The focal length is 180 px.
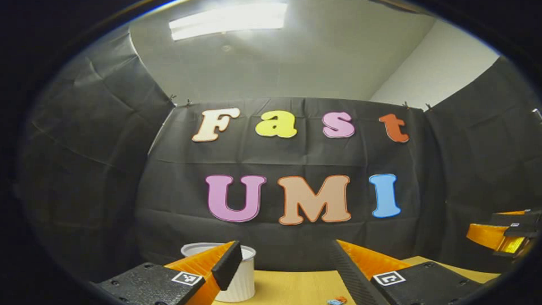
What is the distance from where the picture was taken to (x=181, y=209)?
2.352ft

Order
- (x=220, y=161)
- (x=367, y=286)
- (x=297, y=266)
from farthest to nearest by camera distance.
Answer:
(x=220, y=161), (x=297, y=266), (x=367, y=286)

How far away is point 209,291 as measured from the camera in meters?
0.066

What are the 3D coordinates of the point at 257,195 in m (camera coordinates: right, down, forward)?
(-0.058, 0.201, 0.721)

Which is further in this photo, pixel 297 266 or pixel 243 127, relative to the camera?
pixel 243 127

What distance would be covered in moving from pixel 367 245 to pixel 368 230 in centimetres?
8.0

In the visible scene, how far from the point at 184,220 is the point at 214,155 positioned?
37.0 cm

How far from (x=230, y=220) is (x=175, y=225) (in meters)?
0.284

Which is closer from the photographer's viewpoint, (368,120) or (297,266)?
(297,266)

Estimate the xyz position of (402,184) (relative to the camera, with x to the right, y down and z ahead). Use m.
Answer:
(0.595, 0.152, 0.639)

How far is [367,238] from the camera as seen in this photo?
22.99 inches

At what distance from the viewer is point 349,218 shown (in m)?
0.639

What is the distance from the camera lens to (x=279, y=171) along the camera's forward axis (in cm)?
76.2

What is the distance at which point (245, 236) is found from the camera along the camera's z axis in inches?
25.45

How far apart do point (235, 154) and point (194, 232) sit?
0.446 meters

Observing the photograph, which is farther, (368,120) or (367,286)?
(368,120)

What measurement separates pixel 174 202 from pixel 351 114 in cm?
101.4

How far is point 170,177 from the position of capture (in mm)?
795

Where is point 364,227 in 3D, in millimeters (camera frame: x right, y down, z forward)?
(386, 349, 611)

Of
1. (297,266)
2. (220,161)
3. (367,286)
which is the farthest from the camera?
(220,161)

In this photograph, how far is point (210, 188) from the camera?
753 mm

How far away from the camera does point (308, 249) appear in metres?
0.599

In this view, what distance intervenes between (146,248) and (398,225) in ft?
4.074
